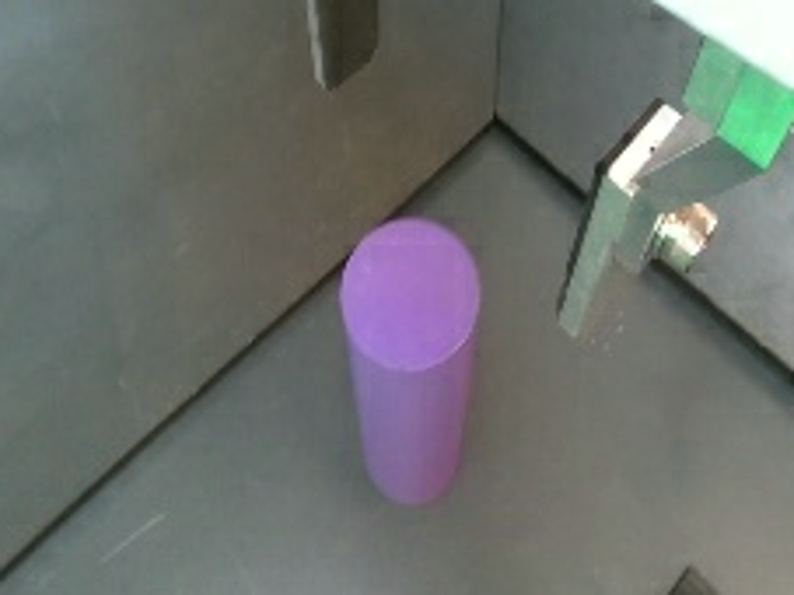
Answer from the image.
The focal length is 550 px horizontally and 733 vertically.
From the image, the width of the purple cylinder near [410, 295] is estimated at 44 millimetres.
In this image, the depth of the purple cylinder near [410, 295] is roughly 195 millimetres.
